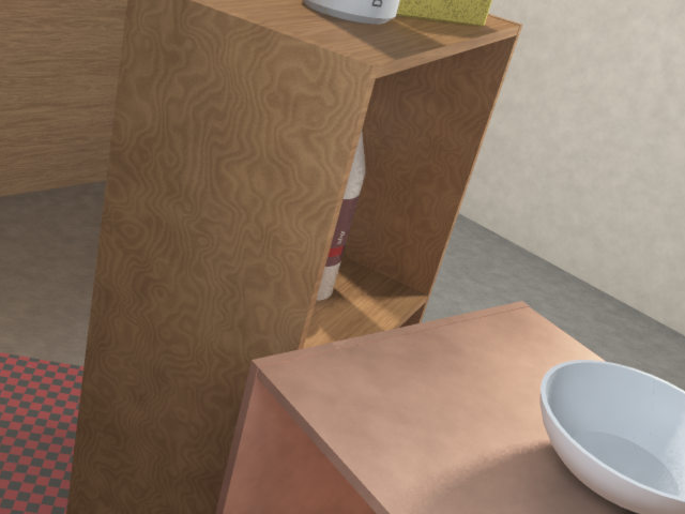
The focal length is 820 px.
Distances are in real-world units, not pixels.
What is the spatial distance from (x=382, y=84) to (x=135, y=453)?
1.440ft

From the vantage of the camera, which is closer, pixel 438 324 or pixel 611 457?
pixel 611 457

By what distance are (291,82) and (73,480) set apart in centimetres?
45.5

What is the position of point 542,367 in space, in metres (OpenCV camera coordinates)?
(0.145, 0.081, 0.604)

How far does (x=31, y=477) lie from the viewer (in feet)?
3.06

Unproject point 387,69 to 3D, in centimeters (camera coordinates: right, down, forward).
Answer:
(2.9, -11.9, 52.0)

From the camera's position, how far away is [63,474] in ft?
3.10

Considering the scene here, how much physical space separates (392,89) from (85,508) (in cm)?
51.2

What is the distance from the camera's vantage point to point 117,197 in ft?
2.04

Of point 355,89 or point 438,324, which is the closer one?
point 355,89

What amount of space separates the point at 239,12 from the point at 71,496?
49.0 cm

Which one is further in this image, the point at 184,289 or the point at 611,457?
the point at 184,289

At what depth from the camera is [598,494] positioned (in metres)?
0.47

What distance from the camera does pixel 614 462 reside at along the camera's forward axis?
517 millimetres

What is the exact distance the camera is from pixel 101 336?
2.228ft

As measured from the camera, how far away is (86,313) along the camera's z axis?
110.89 inches

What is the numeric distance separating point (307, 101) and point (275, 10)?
3.76 inches

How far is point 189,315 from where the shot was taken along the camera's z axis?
0.62 m

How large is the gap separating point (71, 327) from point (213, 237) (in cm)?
230.1

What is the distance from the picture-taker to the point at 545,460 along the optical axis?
50.7cm

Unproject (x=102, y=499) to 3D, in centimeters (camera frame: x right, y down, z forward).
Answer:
(-22.2, 22.5, 74.7)
